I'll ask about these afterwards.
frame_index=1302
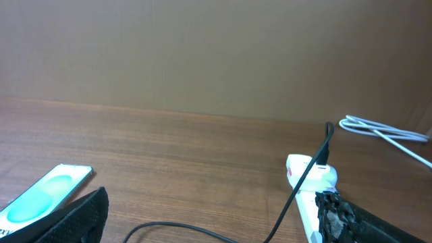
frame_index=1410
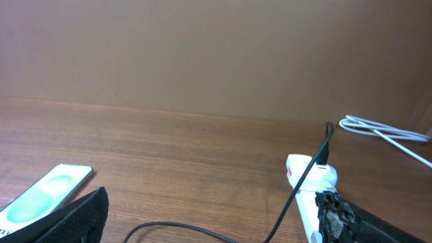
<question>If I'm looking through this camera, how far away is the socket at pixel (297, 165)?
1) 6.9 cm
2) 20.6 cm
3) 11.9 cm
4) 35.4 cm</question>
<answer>4</answer>
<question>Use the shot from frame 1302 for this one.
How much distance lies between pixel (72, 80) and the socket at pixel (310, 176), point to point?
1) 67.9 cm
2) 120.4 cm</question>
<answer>1</answer>
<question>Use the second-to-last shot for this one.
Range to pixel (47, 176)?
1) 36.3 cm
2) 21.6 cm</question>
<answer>1</answer>
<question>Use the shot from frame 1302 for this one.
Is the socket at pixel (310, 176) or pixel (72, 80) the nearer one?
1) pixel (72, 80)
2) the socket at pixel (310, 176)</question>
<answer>2</answer>
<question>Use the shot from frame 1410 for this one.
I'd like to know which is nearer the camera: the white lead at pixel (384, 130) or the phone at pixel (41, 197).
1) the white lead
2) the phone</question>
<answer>2</answer>
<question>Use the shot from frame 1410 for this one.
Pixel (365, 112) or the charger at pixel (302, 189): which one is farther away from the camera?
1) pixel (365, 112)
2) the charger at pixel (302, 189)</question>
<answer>1</answer>
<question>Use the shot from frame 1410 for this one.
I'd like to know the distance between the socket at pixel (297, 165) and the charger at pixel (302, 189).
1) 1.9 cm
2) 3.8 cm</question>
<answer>2</answer>
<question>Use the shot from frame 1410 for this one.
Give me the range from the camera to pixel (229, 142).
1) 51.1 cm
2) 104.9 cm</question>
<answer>1</answer>
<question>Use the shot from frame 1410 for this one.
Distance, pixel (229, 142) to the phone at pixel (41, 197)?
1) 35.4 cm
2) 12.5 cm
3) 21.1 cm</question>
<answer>1</answer>
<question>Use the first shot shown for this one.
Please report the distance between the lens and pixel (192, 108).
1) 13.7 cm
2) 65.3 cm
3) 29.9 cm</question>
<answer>2</answer>
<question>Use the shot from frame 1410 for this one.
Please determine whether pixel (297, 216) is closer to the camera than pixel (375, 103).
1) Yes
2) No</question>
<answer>1</answer>
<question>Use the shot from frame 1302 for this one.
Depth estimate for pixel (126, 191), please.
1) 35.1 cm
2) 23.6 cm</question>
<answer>1</answer>
